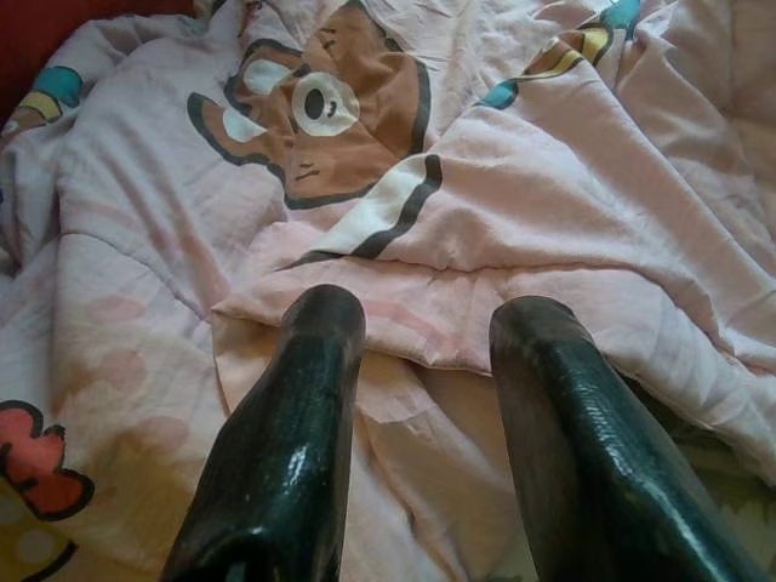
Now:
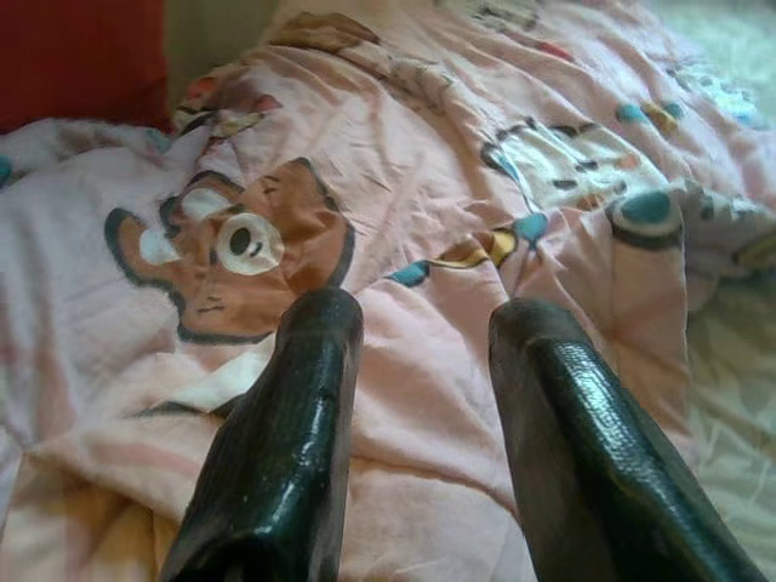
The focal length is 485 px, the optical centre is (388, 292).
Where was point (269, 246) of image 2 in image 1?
[344, 103]
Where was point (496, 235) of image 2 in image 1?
[585, 33]
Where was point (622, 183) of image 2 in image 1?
out of view
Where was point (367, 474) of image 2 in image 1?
[514, 278]
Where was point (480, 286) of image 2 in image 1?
[579, 90]
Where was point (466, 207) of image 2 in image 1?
[538, 15]
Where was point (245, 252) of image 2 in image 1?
[322, 114]
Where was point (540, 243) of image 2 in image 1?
[639, 26]
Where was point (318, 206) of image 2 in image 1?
[381, 50]
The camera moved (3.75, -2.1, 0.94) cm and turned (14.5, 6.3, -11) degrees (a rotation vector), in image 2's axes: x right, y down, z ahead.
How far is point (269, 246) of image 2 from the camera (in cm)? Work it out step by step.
Match in image 1: (344, 103)
Lens distortion: small
Without the rotation = (344, 103) rotated by (-14.5, -6.3, 11) degrees = (318, 223)
Parallax in x = 318 − 269 = 49 px
Pixels from centre = 318 − 388 = -70 px
Depth = (focal length × move right − pixels from centre × move ahead) ÷ parallax = (485 × 3.75 − (-70) × 0.94) ÷ 49 = (1818.75 − (-65.8)) ÷ 49 = 1884.55 ÷ 49 = 38.5 cm
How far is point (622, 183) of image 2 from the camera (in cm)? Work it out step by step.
Match in image 1: out of view, so can't triangulate
Depth by eye ≈ 47.3 cm
